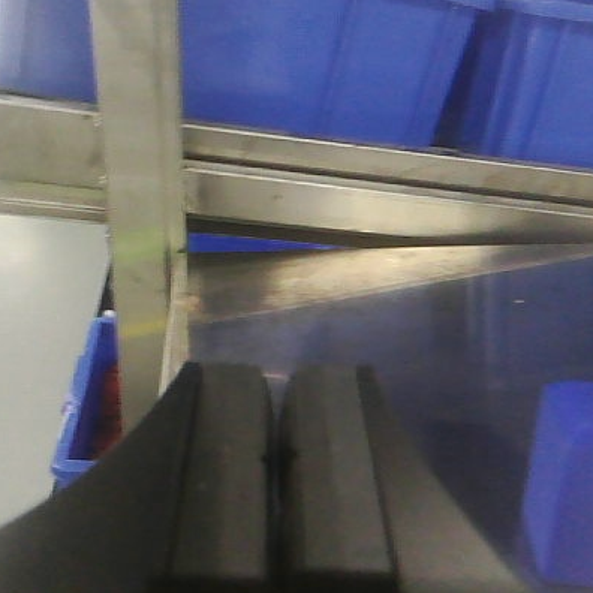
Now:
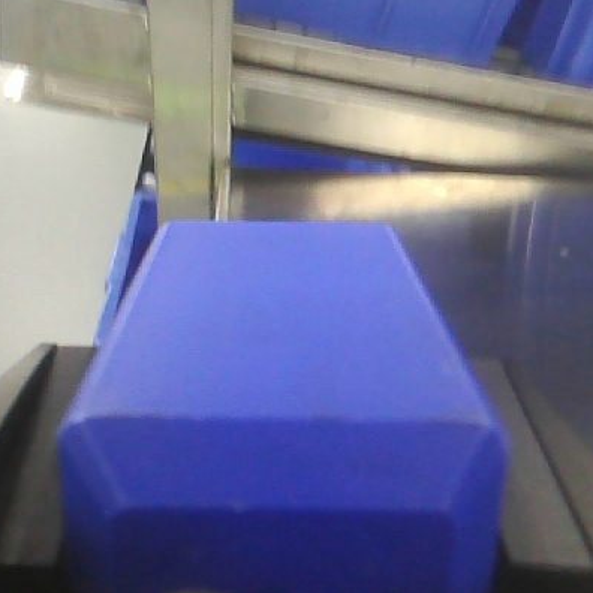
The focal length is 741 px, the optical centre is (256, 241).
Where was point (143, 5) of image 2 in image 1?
[94, 106]
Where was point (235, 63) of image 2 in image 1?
[186, 156]
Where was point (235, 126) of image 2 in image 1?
[189, 214]
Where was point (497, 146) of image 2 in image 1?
[443, 217]
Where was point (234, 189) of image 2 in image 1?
[190, 275]
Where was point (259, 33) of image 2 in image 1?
[208, 125]
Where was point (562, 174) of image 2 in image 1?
[508, 240]
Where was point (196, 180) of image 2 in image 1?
[152, 269]
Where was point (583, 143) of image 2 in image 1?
[524, 211]
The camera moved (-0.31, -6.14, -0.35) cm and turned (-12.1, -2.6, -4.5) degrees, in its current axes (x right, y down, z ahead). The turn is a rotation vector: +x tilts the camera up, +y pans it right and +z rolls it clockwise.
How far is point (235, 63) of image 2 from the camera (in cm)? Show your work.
In image 1: (186, 156)
Lens distortion: small
Corrected for the turn = (186, 156) rotated by (12.1, 2.6, 4.5) degrees = (231, -13)
Disparity in y = -13 - 63 = -76 px
Pixels from centre = -13 - 241 = -254 px
Depth = (focal length × move down - pixels from centre × move ahead) / disparity = (741 × (-6.14) - (-254) × (-0.35)) / (-76) = (-4549.74 - 88.9) / (-76) = -4638.64 / (-76) = 61.0 cm
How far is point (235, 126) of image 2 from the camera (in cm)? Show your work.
In image 1: (189, 214)
Lens distortion: small
Corrected for the turn = (189, 214) rotated by (12.1, 2.6, 4.5) degrees = (230, 50)
Disparity in y = 50 - 126 = -76 px
Pixels from centre = 50 - 241 = -191 px
Depth = (focal length × move down - pixels from centre × move ahead) / disparity = (741 × (-6.14) - (-191) × (-0.35)) / (-76) = (-4549.74 - 66.85) / (-76) = -4616.59 / (-76) = 60.7 cm
